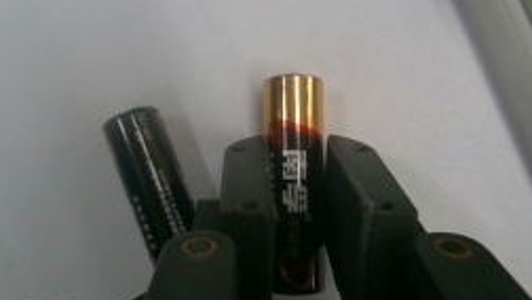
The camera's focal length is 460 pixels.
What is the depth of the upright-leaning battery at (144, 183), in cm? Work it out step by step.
True size ≈ 1.3 cm
Opposite edges: (125, 191), (180, 170)
Size in pixels = sqrt((180 - 125)^2 + (191 - 170)^2) = 59 px
Distance from the camera = focal length * true size / size in pixels = 460 * 1.3 / 59 = 10.1 cm
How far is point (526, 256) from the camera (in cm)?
11.1
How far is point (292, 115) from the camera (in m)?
0.090
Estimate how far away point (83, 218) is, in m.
0.117
